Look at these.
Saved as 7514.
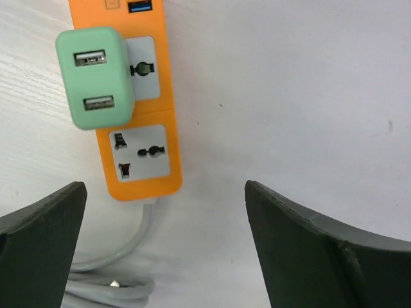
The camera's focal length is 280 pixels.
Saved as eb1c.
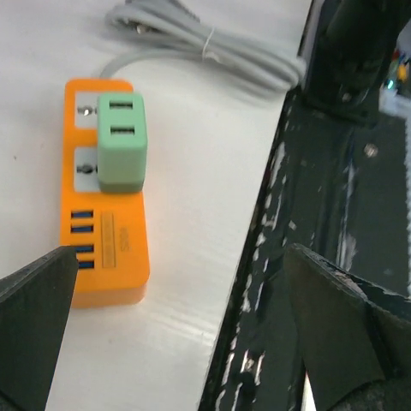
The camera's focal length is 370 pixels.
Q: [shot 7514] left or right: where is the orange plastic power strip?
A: left
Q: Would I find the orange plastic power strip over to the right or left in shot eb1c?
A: left
